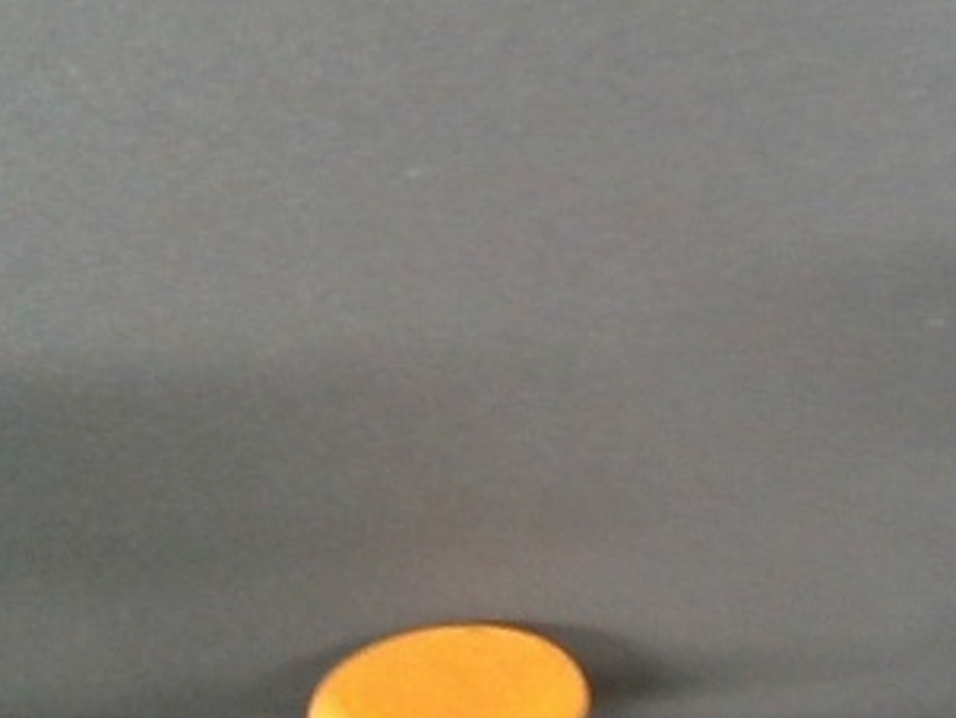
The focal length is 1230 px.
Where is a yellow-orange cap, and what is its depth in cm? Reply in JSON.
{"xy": [441, 710], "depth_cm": 17.4}
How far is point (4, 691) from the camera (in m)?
0.20
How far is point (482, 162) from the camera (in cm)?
17.3
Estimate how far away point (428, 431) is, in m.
0.18
